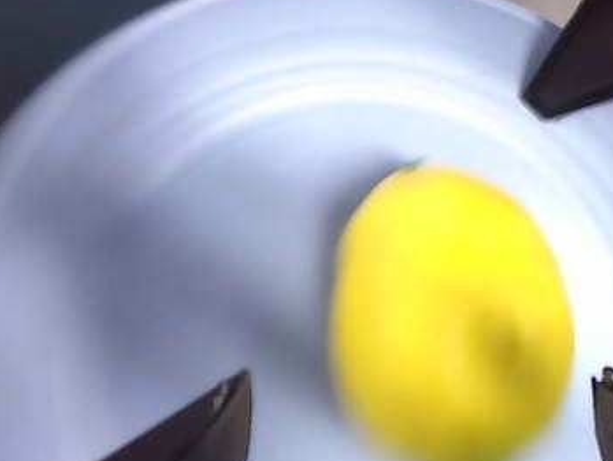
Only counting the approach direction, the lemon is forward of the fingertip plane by 7.2 cm.
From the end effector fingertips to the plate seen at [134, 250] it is 12.2 cm.
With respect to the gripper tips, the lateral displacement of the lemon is 0.6 cm right.
